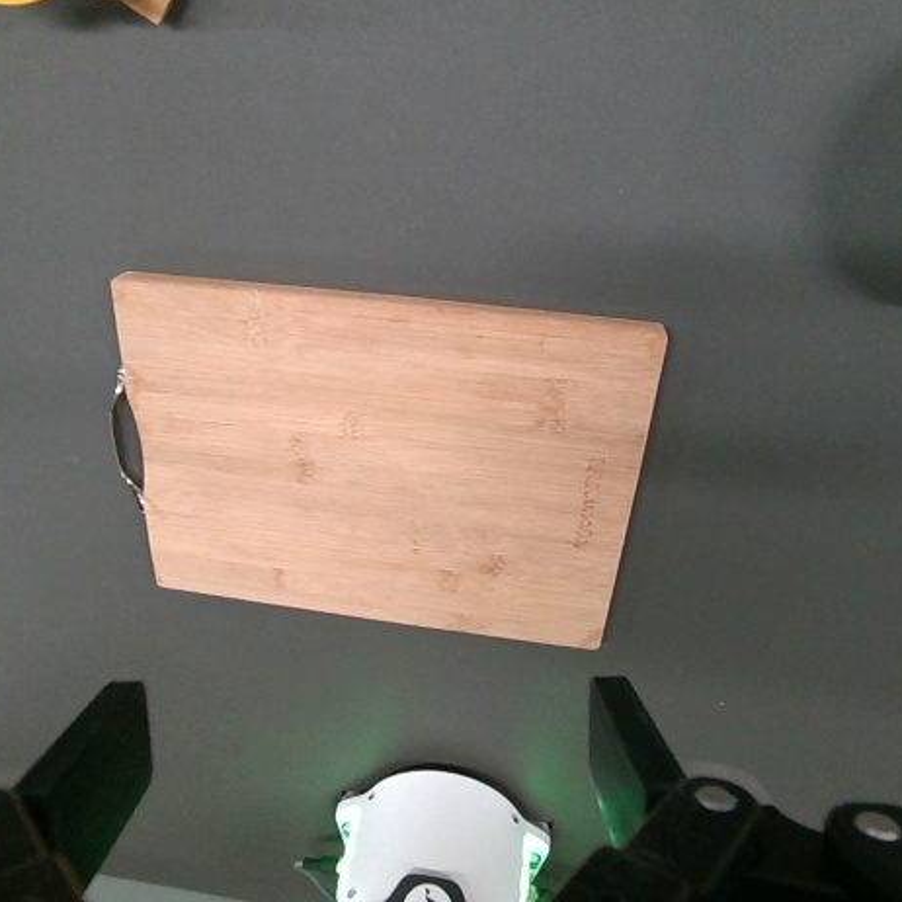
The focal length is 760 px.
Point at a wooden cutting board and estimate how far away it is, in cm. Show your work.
Location: (385, 463)
Edges: (114, 433), (636, 487)
Span in the image = sqrt((636 - 114)**2 + (487 - 433)**2) = 525 px
True span ~ 35.2 cm
Depth = focal length * true span / span in the image = 760 * 35.2 / 525 = 51.0 cm
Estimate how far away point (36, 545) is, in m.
0.588
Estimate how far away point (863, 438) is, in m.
0.445
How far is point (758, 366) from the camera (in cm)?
43.5
